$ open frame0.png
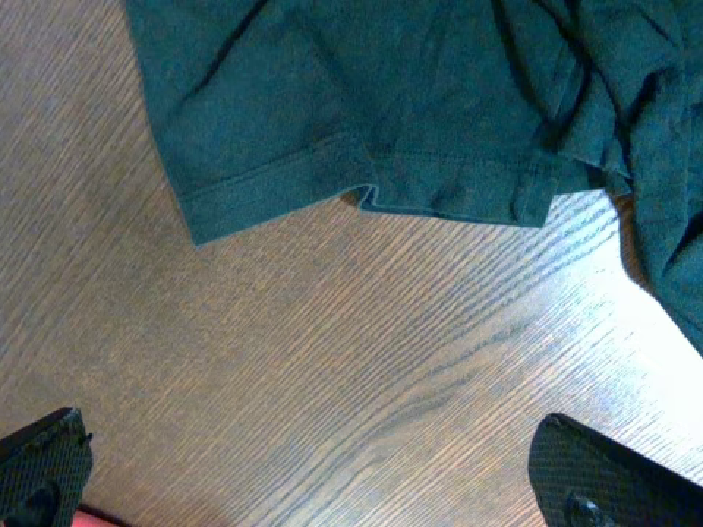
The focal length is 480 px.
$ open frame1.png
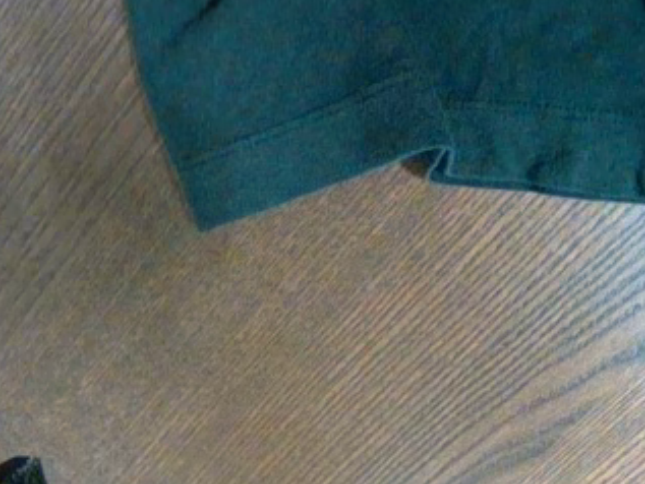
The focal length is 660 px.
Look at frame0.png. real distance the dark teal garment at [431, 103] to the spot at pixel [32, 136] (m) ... 0.185
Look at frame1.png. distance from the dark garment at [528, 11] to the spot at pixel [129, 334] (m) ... 0.173
